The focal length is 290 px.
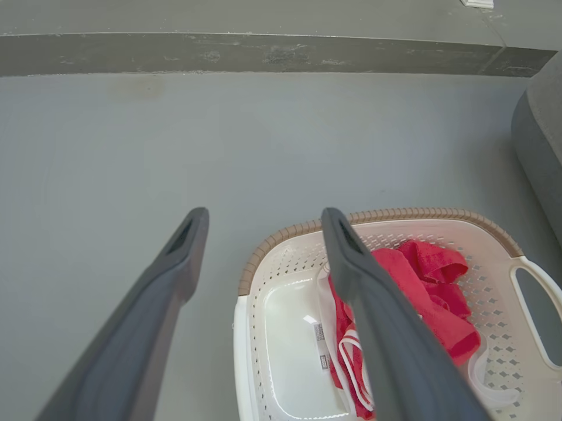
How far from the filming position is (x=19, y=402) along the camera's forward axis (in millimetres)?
279

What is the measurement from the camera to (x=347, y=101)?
1.699 feet

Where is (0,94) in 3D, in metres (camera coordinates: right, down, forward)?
(-0.454, -0.189, 0.406)

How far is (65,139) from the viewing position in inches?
15.67

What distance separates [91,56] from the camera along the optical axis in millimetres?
421

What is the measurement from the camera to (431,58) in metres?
0.546

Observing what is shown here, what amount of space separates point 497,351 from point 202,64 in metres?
0.561

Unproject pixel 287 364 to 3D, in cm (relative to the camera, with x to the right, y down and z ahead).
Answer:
(0.8, 18.2, 34.4)

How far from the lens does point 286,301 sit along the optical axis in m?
0.367

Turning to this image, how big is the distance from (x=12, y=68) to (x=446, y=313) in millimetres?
695

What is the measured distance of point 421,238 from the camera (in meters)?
0.320

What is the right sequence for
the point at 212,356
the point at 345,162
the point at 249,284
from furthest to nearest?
the point at 345,162 → the point at 212,356 → the point at 249,284

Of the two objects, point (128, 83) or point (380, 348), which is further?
point (128, 83)

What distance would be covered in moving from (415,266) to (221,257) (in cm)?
23.2

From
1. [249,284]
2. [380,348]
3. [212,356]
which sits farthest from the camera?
[212,356]

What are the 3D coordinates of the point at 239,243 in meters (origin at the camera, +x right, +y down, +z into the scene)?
(-0.057, 0.045, 0.390)

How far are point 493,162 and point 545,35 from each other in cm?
33.4

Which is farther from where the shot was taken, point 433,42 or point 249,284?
point 433,42

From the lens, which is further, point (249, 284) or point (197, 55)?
point (197, 55)

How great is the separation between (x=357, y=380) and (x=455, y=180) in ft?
1.172

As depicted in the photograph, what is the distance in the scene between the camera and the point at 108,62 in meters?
0.437

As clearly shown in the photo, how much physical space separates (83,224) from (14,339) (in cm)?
15.2

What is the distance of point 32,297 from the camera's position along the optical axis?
31.8cm
